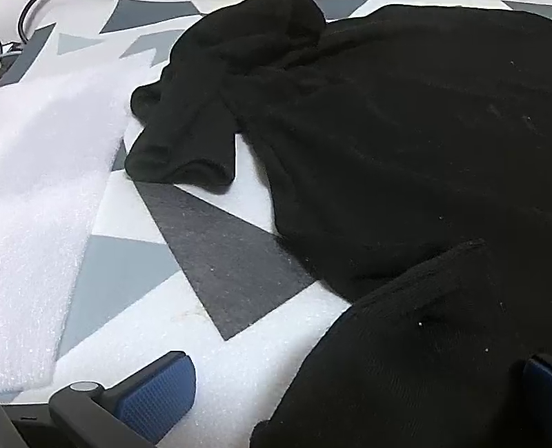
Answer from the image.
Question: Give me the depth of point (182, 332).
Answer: about 6.3 in

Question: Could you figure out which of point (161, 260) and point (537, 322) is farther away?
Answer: point (161, 260)

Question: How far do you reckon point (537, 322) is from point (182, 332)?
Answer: about 4.4 in

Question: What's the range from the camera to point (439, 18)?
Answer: about 14.4 in

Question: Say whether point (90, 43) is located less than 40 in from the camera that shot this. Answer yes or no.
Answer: yes

